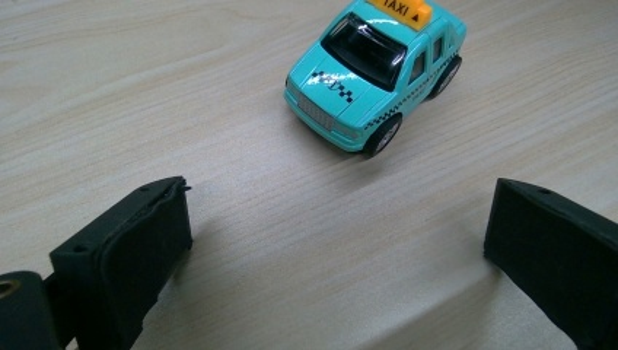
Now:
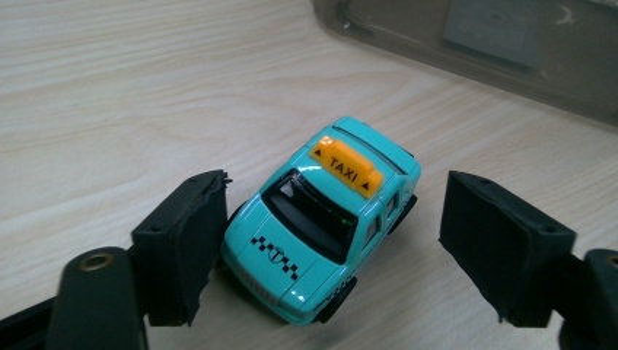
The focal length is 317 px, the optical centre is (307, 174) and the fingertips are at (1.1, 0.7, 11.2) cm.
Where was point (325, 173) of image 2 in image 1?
[379, 13]
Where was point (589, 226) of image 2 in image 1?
out of view
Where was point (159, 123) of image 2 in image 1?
[233, 7]
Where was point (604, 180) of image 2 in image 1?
out of view
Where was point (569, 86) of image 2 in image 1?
out of view
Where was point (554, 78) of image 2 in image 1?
out of view
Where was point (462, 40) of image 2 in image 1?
out of view
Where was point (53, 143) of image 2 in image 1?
[148, 25]
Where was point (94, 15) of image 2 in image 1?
out of view
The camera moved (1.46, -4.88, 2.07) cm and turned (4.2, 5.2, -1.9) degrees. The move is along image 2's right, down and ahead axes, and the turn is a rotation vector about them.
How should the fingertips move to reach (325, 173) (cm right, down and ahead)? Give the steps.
Same point in image 1: (379, 13)
Lens distortion: small
Corrected for the turn = (379, 13) rotated by (-4.2, -5.2, 1.9) degrees = (352, 45)
Shift in y = 45 − 173 = -128 px
Pixels from centre = 45 − 174 = -129 px
Depth = (focal length × move down − pixels from centre × move ahead) ÷ shift = (317 × (-4.88) − (-129) × 2.07) ÷ (-128) = (-1546.96 − (-267.03)) ÷ (-128) = -1279.93 ÷ (-128) = 10.0 cm
Right of the camera = (x − centre x) × depth ÷ focal length = (325 − 307) × 10.0 ÷ 317 = 0.6 cm
Down from the camera = (y − centre y) × depth ÷ focal length = (173 − 174) × 10.0 ÷ 317 = 0.0 cm
Offset = (right, down, depth) − fingertips = (0.6, 0.0, 10.0) − (1.1, 0.7, 11.2) = (-0.5, -0.7, -1.2) cm
Would the fingertips close on that exact spot? maybe
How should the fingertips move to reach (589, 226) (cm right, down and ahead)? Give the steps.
Same point in image 1: out of view, so can't triangulate
Depth by eye ≈ 12.7 cm
Right of the camera ≈ 11.5 cm
Down from the camera ≈ 2.1 cm
Offset = (right, down, depth) − fingertips = (11.5, 2.1, 12.7) − (1.1, 0.7, 11.2) = (10.4, 1.4, 1.5) cm
Would the fingertips close on that exact spot? no
